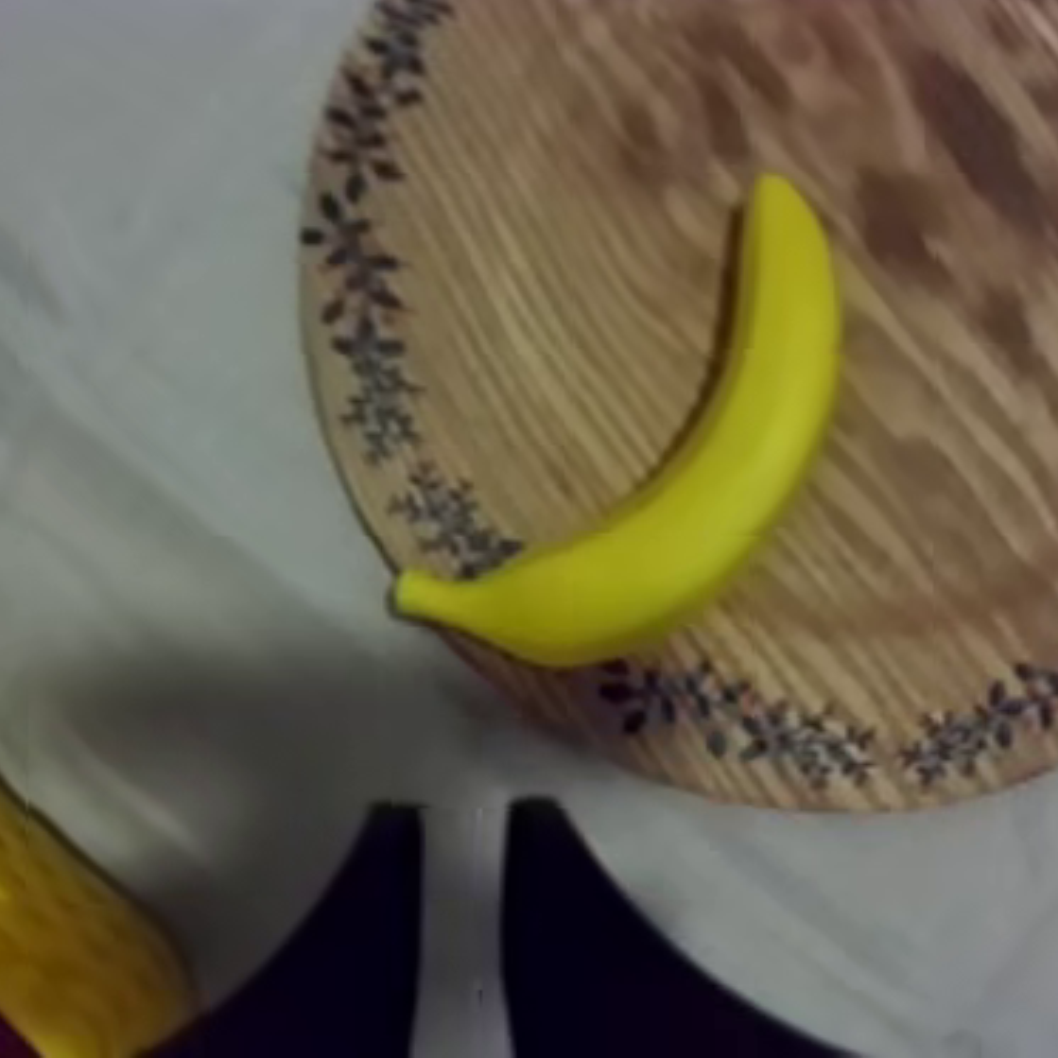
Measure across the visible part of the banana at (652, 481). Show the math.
Actual span ~ 14.4 cm
Opposite edges: (502, 648), (835, 280)
Span in pixels = sqrt((835 - 502)**2 + (648 - 280)**2) = 496 px
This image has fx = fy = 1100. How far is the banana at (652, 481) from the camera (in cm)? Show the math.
Distance from the camera = focal length * actual span / span in pixels = 1100 * 14.4 / 496 = 31.9 cm
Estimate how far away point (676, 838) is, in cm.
32.1
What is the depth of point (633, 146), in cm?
31.5
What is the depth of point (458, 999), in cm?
33.4
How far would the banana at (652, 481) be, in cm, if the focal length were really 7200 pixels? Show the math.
Distance from the camera = focal length * actual span / span in pixels = 7200 * 14.4 / 496 = 209.0 cm
